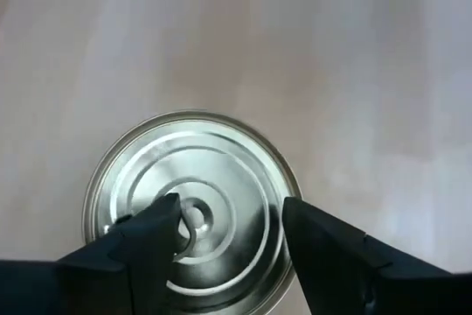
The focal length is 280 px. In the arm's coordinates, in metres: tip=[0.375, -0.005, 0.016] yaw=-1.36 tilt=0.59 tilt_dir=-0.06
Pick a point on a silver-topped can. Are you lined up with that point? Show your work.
Silver-topped can: pixel (192, 210)
Spot straight below the gripper: (227, 211)
Error right in the picture ~ -0.013 m
Error up in the picture ~ 0.000 m
Picture right, in the arm's axes = (cos(yaw), sin(yaw)) = (cos(-1.36), sin(-1.36)) = (0.209, -0.978)
Picture up, in the arm's axes = (-sin(yaw), cos(yaw)) = (0.978, 0.209)
Move = error right * picture right + error up * picture up = -0.013 * (0.209, -0.978) + 0.000 * (0.978, 0.209) = (-0.003, 0.013) m
New position = tip + move = (0.375, -0.005) + (-0.003, 0.013) = (0.372, 0.008) m
Distance to move = sqrt((-0.003)**2 + 0.013**2) = 0.013 m
Lined up (within 0.02 m)? 0.013 < 0.02, so yes
